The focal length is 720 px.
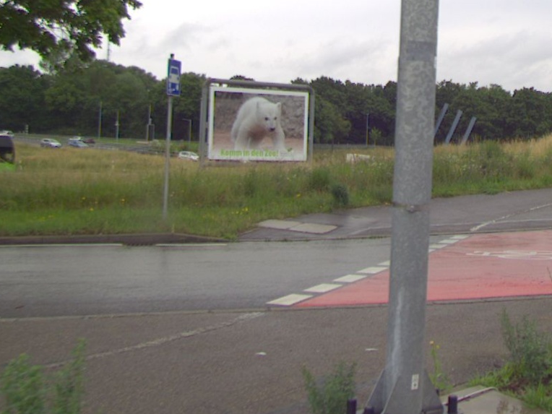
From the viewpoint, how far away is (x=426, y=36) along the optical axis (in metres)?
3.16

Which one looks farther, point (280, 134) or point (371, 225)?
point (280, 134)

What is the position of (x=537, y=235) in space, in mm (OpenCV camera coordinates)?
(4607, 511, 12225)

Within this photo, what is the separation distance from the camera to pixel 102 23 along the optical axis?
1509 centimetres

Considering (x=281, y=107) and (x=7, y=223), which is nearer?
(x=7, y=223)

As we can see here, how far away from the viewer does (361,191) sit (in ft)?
55.5

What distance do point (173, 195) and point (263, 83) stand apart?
38.0m

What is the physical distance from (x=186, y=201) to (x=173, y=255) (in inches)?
203

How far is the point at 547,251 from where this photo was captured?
10.1 meters

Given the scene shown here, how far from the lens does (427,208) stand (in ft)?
51.3

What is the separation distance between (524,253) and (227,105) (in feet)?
142

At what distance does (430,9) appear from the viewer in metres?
3.11

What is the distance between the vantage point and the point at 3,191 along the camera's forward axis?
18.9 meters

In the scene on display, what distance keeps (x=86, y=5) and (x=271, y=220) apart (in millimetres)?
5869

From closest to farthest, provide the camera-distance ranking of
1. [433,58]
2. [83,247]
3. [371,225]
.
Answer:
1. [433,58]
2. [83,247]
3. [371,225]

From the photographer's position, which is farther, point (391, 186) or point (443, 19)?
point (391, 186)

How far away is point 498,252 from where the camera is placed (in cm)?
1003

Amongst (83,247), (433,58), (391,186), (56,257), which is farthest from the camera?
(391,186)

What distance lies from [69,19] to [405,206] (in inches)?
321

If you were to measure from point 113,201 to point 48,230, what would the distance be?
8.60 ft

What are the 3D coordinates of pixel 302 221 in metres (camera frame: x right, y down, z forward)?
(0.55, 0.27, 14.17)

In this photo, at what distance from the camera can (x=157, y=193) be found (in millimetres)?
15844

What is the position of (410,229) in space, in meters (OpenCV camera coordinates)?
(2.51, 0.41, 13.31)
